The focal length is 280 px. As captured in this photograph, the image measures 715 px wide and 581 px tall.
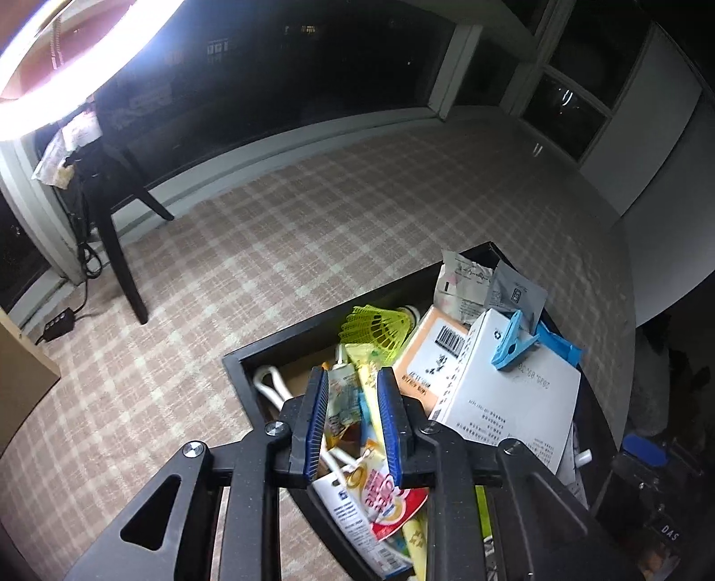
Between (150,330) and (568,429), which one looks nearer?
(568,429)

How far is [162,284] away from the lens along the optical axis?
247 millimetres

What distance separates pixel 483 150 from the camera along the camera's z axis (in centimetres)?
55.9

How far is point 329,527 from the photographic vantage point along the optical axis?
0.135 metres

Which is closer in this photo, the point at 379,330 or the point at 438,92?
the point at 379,330

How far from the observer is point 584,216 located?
54.8 centimetres

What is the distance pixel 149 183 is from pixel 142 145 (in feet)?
0.204

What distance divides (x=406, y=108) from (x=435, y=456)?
0.727m

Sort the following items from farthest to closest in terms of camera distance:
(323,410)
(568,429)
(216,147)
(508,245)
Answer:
(508,245), (216,147), (568,429), (323,410)

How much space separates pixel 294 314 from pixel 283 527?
19.7 cm

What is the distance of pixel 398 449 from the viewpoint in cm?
7.1

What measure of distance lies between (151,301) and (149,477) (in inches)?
7.06

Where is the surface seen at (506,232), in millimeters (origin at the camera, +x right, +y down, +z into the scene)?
(250, -113, 394)

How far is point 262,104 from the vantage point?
32.5 cm

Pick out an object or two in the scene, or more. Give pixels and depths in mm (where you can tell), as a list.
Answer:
- small printed sachet (342, 397): 187 mm
- white carton (510, 402): 162 mm
- yellow shuttlecock (380, 330): 217 mm
- blue clothes peg (514, 342): 172 mm
- dark stand (115, 250)
- black box (285, 344): 203 mm

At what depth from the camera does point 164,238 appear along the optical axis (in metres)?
0.275

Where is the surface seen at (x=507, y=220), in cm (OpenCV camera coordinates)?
(26.8, -14.1, 41.5)

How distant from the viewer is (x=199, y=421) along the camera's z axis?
0.192 meters
